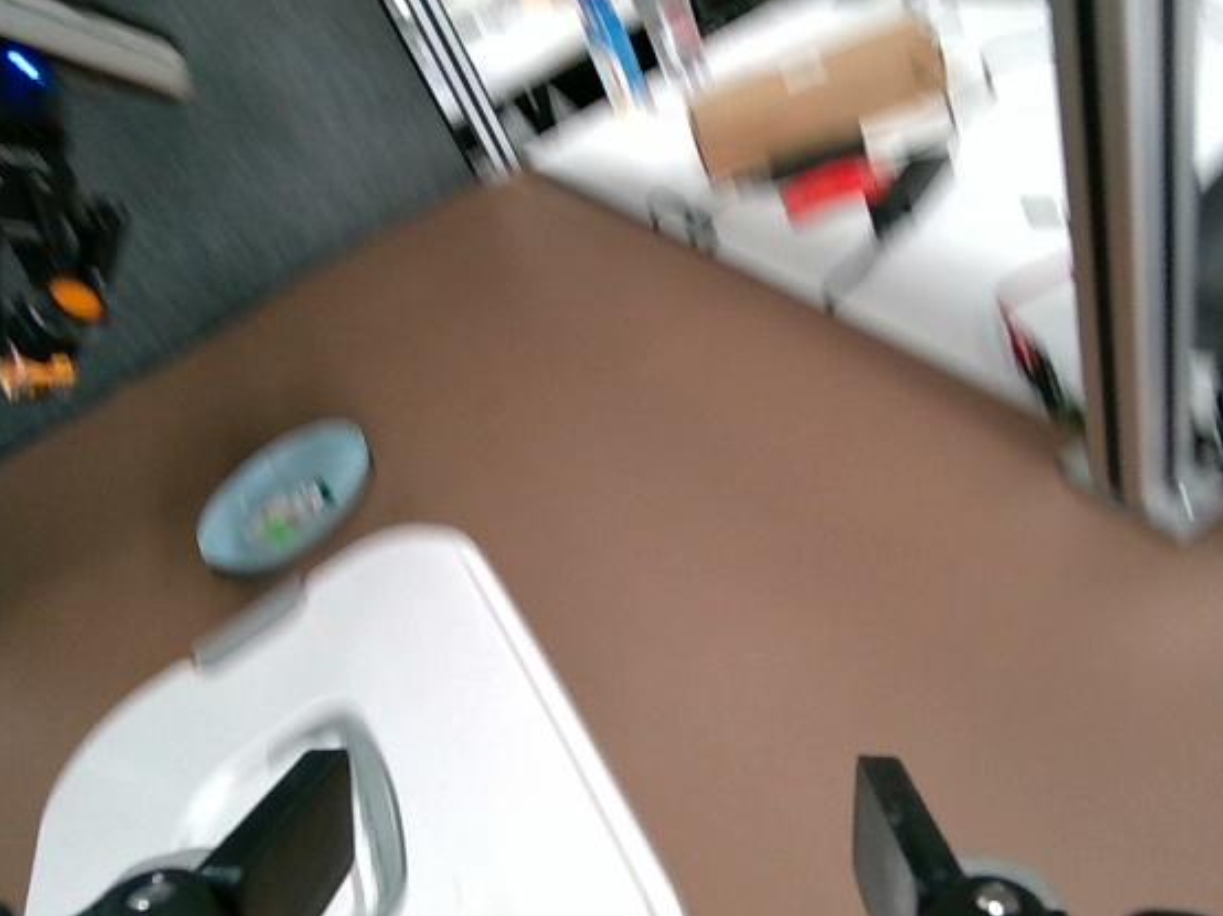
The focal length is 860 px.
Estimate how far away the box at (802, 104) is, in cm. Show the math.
Real span ≈ 29.3 cm
Endpoints: (697, 139), (942, 58)
Apparent span = √((942 − 697)² + (139 − 58)²) = 258 px
Distance = focal length × real span / apparent span = 860 × 29.3 / 258 = 97.7 cm
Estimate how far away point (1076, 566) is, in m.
0.472
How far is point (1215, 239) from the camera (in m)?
0.558
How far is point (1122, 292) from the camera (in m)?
0.395
